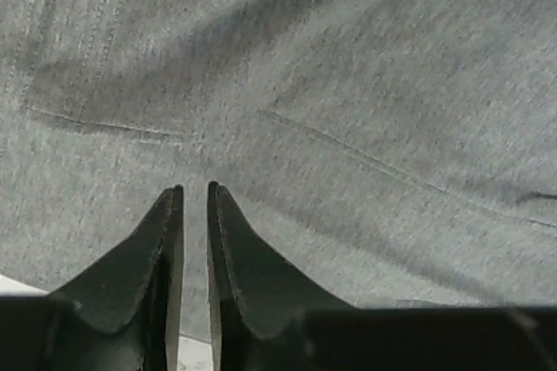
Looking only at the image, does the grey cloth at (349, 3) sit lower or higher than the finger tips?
higher
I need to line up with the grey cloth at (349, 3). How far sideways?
right by 2.1 in
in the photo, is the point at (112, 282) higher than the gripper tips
no
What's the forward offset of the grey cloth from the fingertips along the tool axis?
3.1 in
